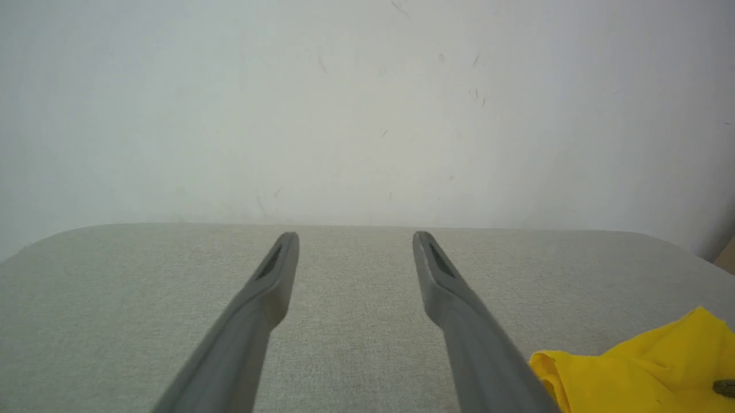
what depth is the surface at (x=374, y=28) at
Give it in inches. about 17.2 in
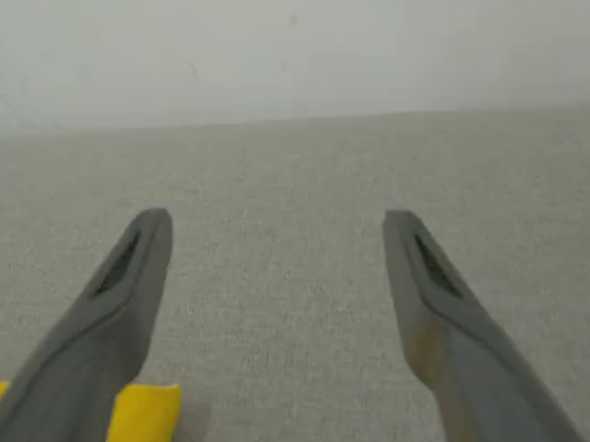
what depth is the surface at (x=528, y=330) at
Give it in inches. about 10.3 in
